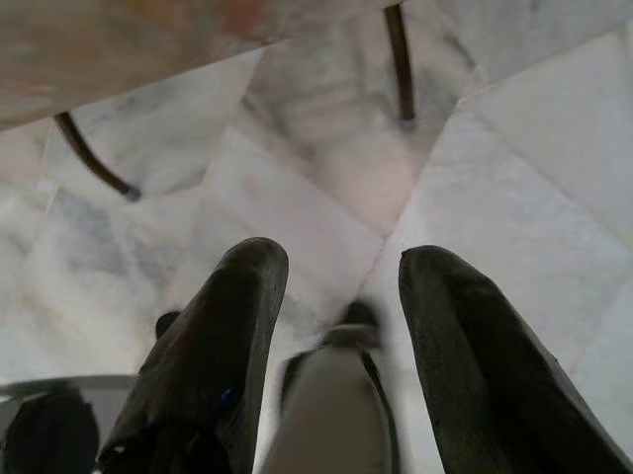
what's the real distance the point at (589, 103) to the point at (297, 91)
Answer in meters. 0.442 m
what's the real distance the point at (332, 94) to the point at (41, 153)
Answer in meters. 0.531 m
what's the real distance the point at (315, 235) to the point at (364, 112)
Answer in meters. 0.211 m
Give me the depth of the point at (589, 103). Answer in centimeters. 58.7 cm
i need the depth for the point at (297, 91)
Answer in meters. 0.644 m
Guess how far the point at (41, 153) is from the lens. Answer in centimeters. 71.2 cm
